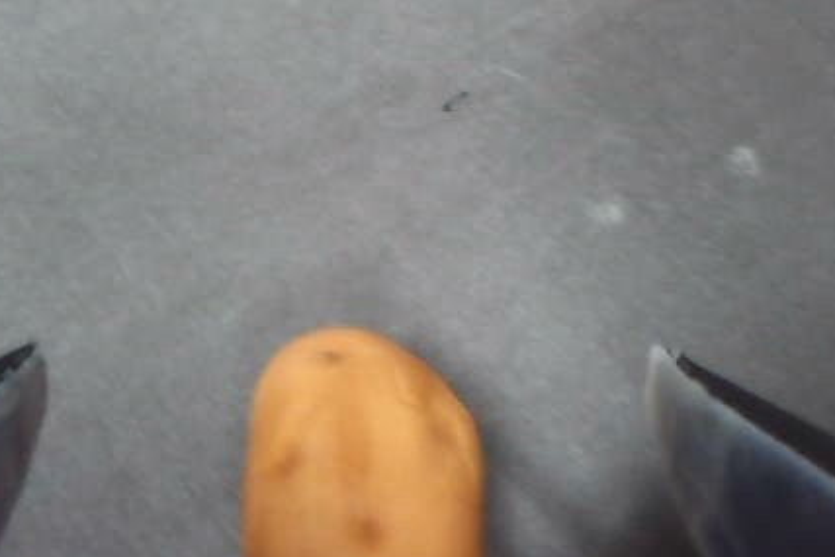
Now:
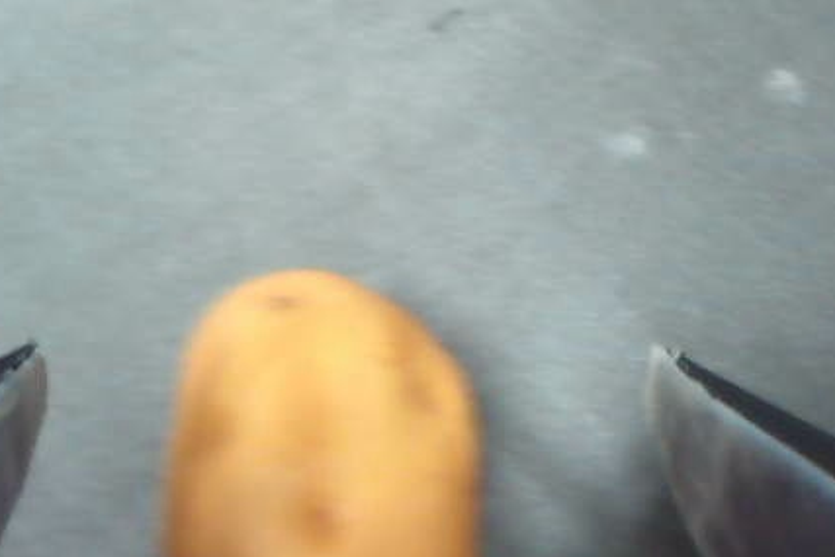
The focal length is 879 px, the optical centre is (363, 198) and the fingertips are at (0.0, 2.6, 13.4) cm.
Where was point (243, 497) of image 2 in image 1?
[307, 509]
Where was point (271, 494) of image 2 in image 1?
[328, 507]
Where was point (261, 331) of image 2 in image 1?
[314, 379]
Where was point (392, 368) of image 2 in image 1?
[416, 408]
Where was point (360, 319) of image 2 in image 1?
[391, 369]
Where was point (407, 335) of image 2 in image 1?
[427, 380]
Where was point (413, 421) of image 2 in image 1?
[434, 450]
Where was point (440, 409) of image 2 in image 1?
[454, 441]
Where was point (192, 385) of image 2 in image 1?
[261, 420]
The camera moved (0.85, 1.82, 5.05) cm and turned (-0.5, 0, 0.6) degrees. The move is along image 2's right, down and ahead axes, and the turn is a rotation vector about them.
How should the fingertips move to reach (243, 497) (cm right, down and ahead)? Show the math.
Match in image 1: (307, 509)
Lens distortion: small
Without the rotation = (307, 509) rotated by (0.5, 0, -0.6) degrees = (310, 501)
Parallax in x = 310 - 243 = 67 px
Pixels from centre = 310 - 363 = -53 px
Depth = (focal length · move right - pixels from centre · move ahead) / parallax = (879 · 0.85 - (-53) · 5.05) / 67 = (747.15 - (-267.65)) / 67 = 1014.8 / 67 = 15.1 cm
Right of the camera = (x - centre x) · depth / focal length = (243 - 363) · 15.1 / 879 = -2.1 cm
Down from the camera = (y - centre y) · depth / focal length = (497 - 198) · 15.1 / 879 = 5.1 cm
Offset = (right, down, depth) - fingertips = (-2.1, 5.1, 15.1) - (0.0, 2.6, 13.4) = (-2.1, 2.5, 1.7) cm
Between the fingers? no
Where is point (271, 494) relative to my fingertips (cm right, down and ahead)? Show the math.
Match in image 1: (328, 507)
Lens distortion: small
Without the rotation = (328, 507) rotated by (0.5, 0, -0.6) degrees = (331, 499)
Parallax in x = 331 - 271 = 60 px
Pixels from centre = 331 - 363 = -32 px
Depth = (focal length · move right - pixels from centre · move ahead) / parallax = (879 · 0.85 - (-32) · 5.05) / 60 = (747.15 - (-161.6)) / 60 = 908.75 / 60 = 15.1 cm
Right of the camera = (x - centre x) · depth / focal length = (271 - 363) · 15.1 / 879 = -1.6 cm
Down from the camera = (y - centre y) · depth / focal length = (494 - 198) · 15.1 / 879 = 5.1 cm
Offset = (right, down, depth) - fingertips = (-1.6, 5.1, 15.1) - (0.0, 2.6, 13.4) = (-1.6, 2.5, 1.7) cm
Between the fingers? no
